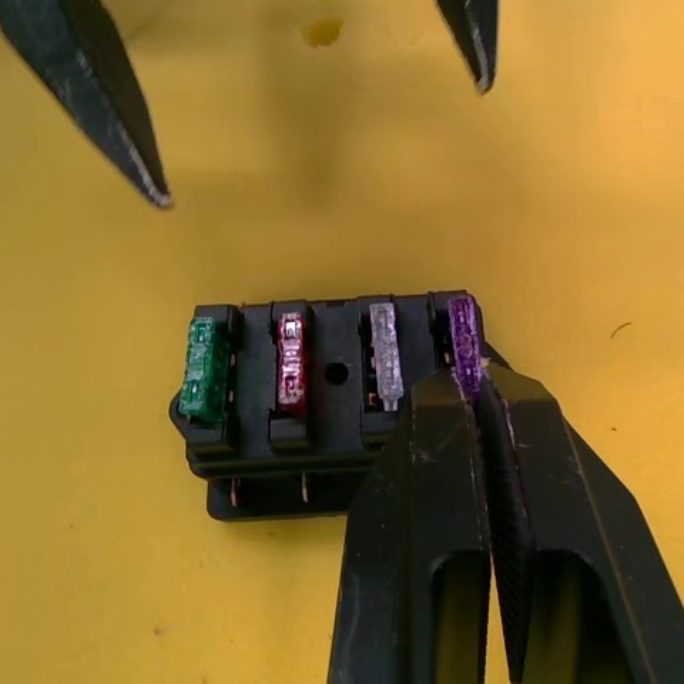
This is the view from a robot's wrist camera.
Suppose a robot must pull the purple fuse seen at <463, 309>, not push it, so it ends up further off-centre in the image. Which side of the purple fuse seen at <463, 309> should the gripper hold, right or left?
right
If we want the purple fuse seen at <463, 309> and the green fuse seen at <203, 392> less likely to touch, which way should the purple fuse seen at <463, 309> be nudged sideways in the picture, right or left?
right
Swinging the camera left or right would put the green fuse seen at <203, 392> closer to the centre of view. Which is it?
left
